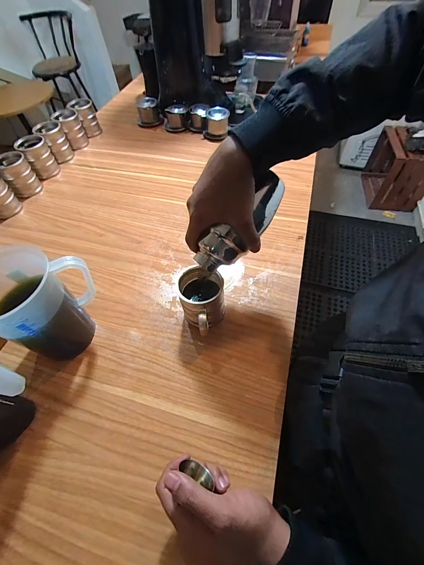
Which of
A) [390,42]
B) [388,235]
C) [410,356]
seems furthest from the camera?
[388,235]

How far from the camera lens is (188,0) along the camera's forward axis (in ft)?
2.35

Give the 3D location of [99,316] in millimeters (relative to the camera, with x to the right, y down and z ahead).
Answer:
(-209, 63, 473)

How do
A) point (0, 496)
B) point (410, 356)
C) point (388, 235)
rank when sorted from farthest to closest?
1. point (388, 235)
2. point (0, 496)
3. point (410, 356)

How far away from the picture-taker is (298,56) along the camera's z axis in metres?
1.21

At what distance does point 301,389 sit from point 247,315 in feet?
0.52

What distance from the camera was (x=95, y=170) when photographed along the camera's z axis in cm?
75.0

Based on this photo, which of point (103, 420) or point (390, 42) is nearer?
point (390, 42)

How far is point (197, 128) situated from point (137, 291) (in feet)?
2.07

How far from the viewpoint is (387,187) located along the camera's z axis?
2.05 m

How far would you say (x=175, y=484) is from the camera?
0.24 m

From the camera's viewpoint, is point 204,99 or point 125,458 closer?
point 125,458

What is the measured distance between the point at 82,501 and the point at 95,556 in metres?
0.06

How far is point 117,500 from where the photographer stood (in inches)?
12.71

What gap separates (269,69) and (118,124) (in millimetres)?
591

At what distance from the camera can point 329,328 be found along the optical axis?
1490 millimetres

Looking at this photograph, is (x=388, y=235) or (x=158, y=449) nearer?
(x=158, y=449)

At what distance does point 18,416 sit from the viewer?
1.220 ft

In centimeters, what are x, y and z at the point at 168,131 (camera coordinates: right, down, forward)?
(-14.7, -50.6, 85.4)

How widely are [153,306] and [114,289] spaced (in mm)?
92

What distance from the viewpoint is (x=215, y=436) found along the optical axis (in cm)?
35.6

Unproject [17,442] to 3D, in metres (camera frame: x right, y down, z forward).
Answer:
(-0.279, 0.230, 0.366)

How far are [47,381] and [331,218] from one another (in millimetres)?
2102
